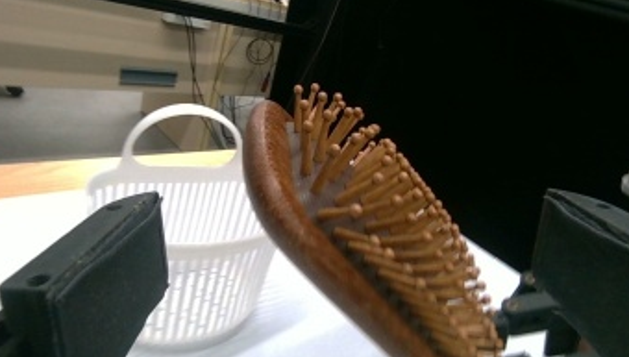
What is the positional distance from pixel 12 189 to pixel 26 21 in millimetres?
1029

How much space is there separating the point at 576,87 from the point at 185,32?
1244 mm

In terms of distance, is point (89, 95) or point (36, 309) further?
point (89, 95)

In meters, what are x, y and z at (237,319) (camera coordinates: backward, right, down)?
(-0.288, -0.056, 0.102)

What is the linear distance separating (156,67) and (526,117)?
1.242 m

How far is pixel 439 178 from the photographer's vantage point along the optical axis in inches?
55.66

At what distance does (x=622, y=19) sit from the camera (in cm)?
95.5

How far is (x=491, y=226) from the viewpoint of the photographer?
1289mm

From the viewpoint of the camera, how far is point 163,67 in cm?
145.8

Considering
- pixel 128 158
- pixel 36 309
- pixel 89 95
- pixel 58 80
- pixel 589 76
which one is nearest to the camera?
pixel 36 309

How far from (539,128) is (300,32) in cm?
81.5

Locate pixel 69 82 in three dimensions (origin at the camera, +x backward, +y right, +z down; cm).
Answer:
(-128.8, -80.2, -31.5)

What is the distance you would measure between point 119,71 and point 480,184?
50.13 inches

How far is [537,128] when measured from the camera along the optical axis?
1.158m

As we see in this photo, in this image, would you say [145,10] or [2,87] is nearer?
[145,10]

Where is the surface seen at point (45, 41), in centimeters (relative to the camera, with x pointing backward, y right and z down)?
(-118.0, -80.8, -41.1)

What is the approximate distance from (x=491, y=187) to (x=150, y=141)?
1411 mm

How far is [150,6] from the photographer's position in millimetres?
1006

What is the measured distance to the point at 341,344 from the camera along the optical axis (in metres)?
0.314

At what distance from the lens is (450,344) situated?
0.517 feet

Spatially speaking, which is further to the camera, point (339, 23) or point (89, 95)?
point (89, 95)

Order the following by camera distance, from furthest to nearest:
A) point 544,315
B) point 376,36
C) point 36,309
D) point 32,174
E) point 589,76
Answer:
1. point 376,36
2. point 589,76
3. point 32,174
4. point 544,315
5. point 36,309

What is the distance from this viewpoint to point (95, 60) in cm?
129.7
